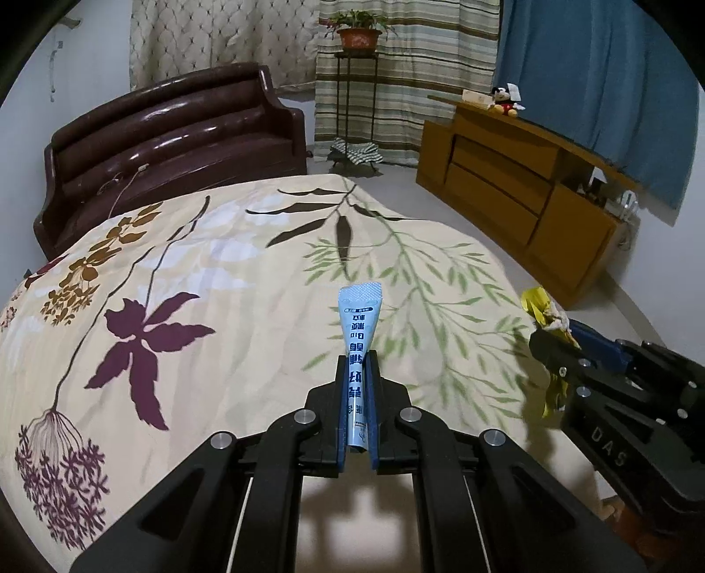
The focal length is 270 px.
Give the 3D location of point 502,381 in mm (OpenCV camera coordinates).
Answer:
(98, 57, 158)

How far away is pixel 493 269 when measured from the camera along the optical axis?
0.794 feet

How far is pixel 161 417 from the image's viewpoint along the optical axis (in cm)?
12.7

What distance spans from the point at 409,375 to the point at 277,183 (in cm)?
36.2

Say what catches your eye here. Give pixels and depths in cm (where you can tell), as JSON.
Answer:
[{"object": "long thin light-blue printed sachet", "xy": [359, 334], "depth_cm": 12.0}, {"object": "metal stand", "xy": [349, 55]}, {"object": "floral cream bedspread", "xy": [220, 273], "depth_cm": 22.0}]

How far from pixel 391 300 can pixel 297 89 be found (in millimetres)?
2352

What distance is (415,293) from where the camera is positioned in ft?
0.706

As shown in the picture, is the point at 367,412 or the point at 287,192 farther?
the point at 287,192

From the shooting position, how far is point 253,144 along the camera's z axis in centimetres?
145.7

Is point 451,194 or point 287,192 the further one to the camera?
point 451,194

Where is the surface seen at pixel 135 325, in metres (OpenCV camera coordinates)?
(-0.187, 0.024, 0.172)

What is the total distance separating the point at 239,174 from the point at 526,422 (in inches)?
68.45

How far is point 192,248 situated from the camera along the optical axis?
0.800ft

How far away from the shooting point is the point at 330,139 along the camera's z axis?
1.956 meters

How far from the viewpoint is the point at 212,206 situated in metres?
0.343

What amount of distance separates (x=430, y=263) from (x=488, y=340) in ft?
0.302

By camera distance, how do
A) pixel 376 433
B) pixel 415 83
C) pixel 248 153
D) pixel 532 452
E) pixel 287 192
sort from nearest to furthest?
1. pixel 376 433
2. pixel 532 452
3. pixel 287 192
4. pixel 248 153
5. pixel 415 83

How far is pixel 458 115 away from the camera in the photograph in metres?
1.175
